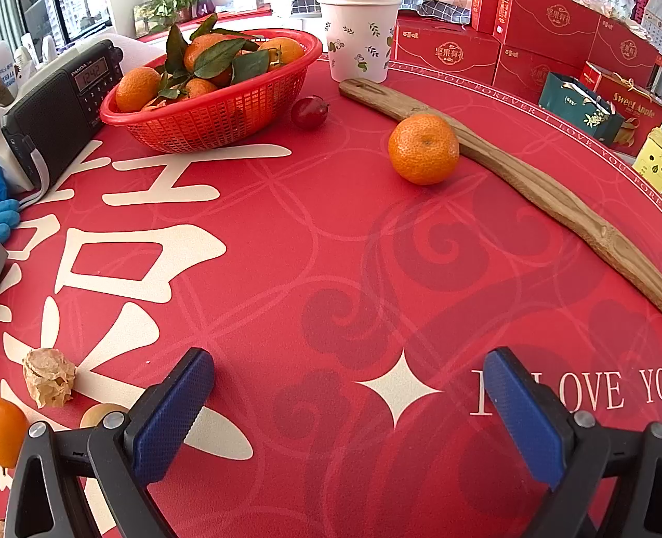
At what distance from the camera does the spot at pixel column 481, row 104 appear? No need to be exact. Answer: about 23 centimetres
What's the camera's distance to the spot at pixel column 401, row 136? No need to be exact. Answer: about 15 centimetres
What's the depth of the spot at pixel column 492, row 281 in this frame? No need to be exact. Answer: about 13 centimetres
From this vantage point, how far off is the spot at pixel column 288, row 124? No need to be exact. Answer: about 21 centimetres
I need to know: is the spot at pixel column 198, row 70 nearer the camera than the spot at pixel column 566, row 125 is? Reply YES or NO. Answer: YES
